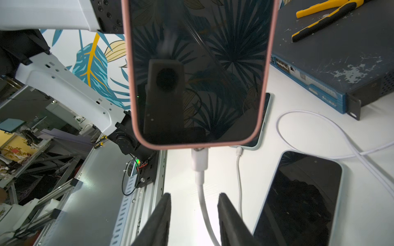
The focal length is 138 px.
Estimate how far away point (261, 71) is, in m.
0.07
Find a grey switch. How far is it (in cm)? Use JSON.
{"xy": [341, 63], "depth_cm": 23.7}
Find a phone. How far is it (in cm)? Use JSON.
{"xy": [198, 70], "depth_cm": 6.8}
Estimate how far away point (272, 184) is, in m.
0.21
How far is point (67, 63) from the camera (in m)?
0.58
